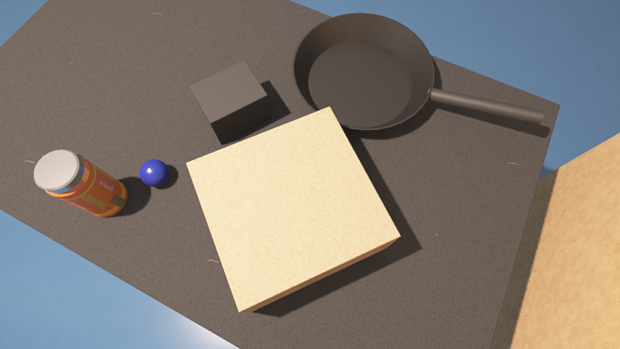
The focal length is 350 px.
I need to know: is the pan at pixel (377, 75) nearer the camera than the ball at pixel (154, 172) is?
No.

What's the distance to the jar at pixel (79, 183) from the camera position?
17.7 inches.

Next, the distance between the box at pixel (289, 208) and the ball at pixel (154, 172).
8.9 inches.

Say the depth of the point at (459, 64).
61.7 inches.

